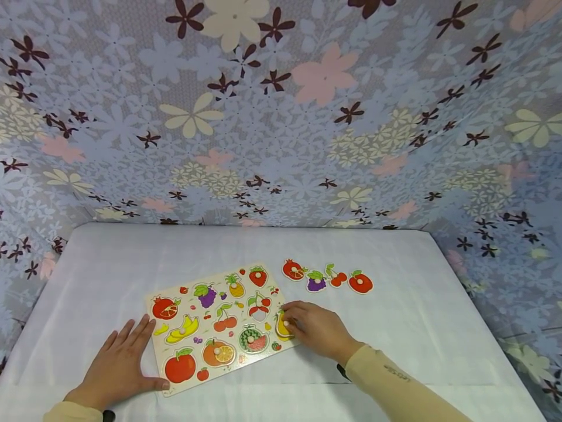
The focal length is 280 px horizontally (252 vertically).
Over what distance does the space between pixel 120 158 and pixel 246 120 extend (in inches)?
9.92

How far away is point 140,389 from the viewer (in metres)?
0.460

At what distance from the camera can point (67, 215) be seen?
65.6cm

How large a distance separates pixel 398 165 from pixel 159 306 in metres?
0.607

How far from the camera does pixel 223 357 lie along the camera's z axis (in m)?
0.551

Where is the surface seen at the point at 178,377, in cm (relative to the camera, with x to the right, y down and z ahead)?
(-19.1, 34.5, 51.0)

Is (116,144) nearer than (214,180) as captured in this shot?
Yes

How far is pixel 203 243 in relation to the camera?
2.445 feet

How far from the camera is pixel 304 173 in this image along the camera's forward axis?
56.8cm

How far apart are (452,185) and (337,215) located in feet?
0.888

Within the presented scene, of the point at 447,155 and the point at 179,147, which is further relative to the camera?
the point at 447,155

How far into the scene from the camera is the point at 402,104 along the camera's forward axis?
1.554ft

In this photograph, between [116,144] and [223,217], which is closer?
[116,144]

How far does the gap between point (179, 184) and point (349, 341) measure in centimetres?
46.1

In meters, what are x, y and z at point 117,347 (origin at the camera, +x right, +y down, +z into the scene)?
(-0.305, 0.282, 0.493)

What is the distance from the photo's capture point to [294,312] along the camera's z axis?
1.864 feet

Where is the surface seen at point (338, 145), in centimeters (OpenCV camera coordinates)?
(9.9, -12.9, 51.4)

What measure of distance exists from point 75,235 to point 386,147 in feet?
2.548

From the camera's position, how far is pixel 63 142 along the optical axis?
450 mm

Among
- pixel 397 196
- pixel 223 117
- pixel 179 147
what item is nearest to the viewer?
pixel 223 117

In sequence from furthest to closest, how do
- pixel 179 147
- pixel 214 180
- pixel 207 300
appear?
pixel 207 300, pixel 214 180, pixel 179 147

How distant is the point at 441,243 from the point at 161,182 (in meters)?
0.780

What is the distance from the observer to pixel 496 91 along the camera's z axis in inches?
21.59
